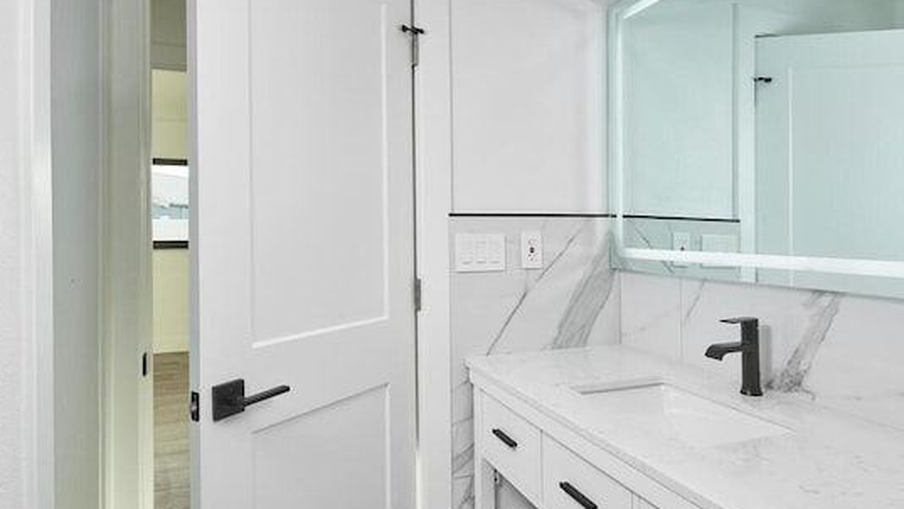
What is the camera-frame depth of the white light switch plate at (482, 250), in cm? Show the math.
Edge pixels: (453, 251), (505, 251)
True span across the view ~ 15.2 cm
Apparent span = 505 - 453 = 52 px
Focal length ~ 630 px
Distance = focal length * true span / apparent span = 630 * 15.2 / 52 = 184.2 cm
